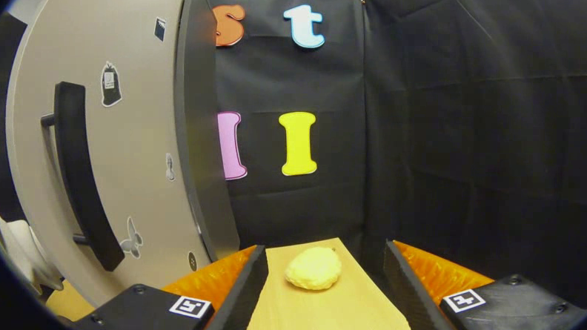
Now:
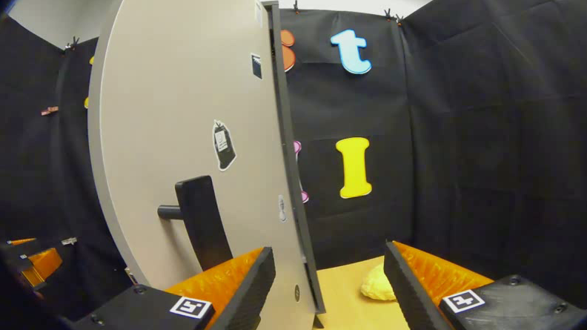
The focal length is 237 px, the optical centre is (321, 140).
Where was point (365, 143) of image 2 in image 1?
[311, 118]
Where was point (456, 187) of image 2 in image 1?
[407, 171]
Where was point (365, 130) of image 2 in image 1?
[313, 105]
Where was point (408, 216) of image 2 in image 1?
[360, 201]
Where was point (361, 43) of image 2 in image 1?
[316, 18]
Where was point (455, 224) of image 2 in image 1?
[405, 212]
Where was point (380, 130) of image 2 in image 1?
[330, 107]
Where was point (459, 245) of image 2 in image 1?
[409, 236]
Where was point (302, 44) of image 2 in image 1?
[253, 18]
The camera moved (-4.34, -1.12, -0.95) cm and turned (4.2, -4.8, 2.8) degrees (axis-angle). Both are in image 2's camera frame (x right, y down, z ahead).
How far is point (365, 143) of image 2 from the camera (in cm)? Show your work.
Same point in image 1: (311, 118)
Lens distortion: small
Corrected for the turn = (311, 118) rotated by (-4.2, 4.8, -2.8) degrees = (330, 135)
Shift in x = 330 − 365 = -35 px
Pixels from centre = 330 − 321 = 9 px
Depth = (focal length × move right − pixels from centre × move ahead) / shift = (237 × (-4.34) − 9 × (-0.95)) / (-35) = (-1028.58 − (-8.55)) / (-35) = -1020.03 / (-35) = 29.1 cm
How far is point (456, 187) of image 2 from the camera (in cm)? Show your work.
Same point in image 1: (407, 171)
Lens distortion: too large to triangulate
Estimated depth ≈ 24.3 cm
